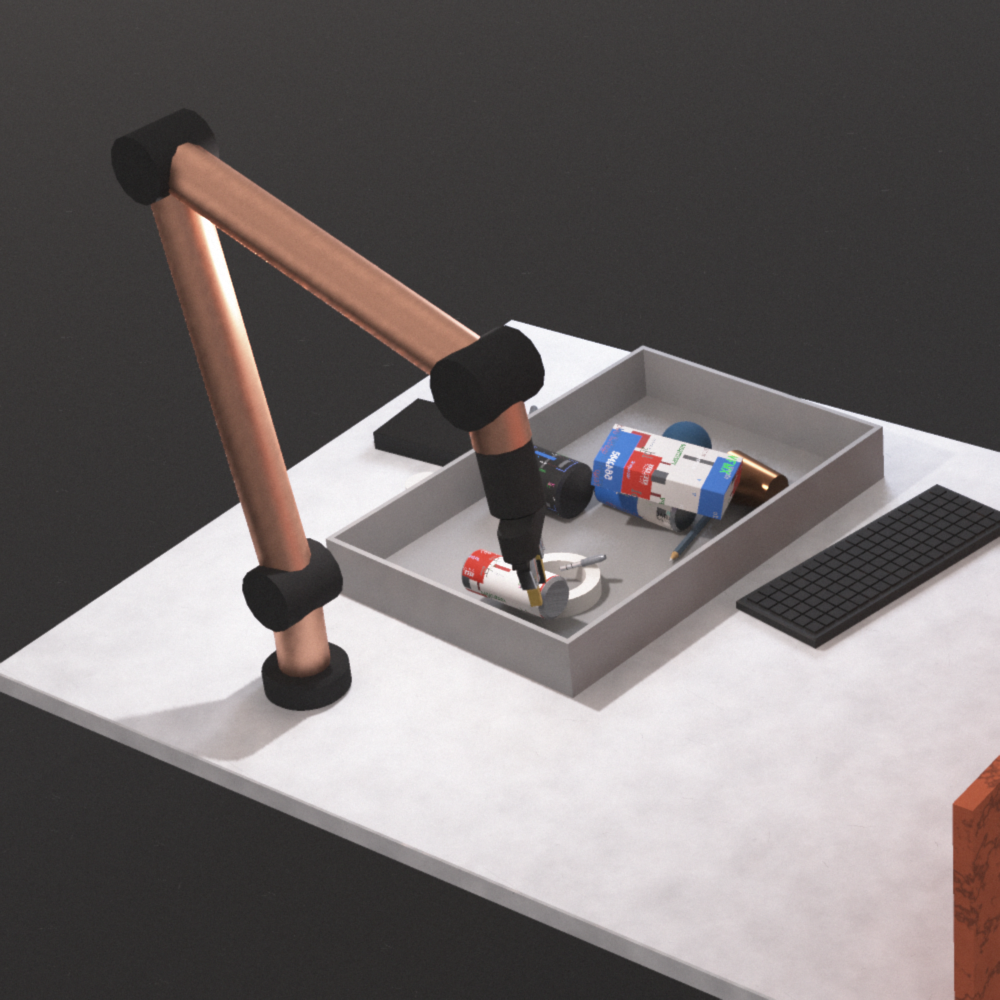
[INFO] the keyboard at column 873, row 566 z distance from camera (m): 3.28
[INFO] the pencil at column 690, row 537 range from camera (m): 3.38
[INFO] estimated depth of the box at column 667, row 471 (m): 3.35
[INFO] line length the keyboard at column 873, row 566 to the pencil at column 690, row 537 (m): 0.24
